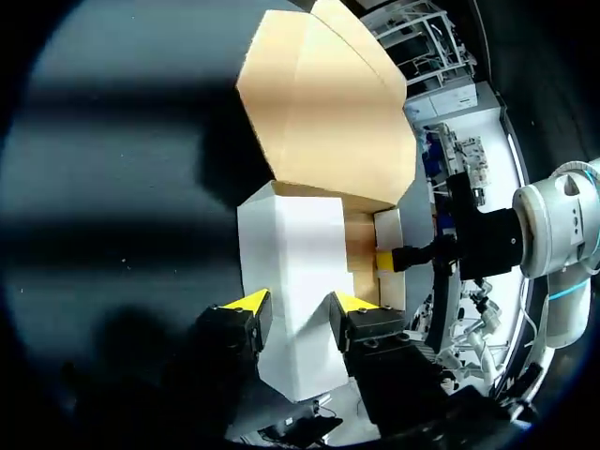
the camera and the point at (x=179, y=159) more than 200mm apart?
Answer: No.
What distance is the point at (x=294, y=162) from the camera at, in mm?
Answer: Approximately 108mm.
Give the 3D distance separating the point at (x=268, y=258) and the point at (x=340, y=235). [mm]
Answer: Approximately 48mm.
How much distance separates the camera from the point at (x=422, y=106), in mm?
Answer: Approximately 2905mm.
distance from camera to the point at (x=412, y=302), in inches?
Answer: Approximately 14.4in.
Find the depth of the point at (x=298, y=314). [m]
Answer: Approximately 0.101m.
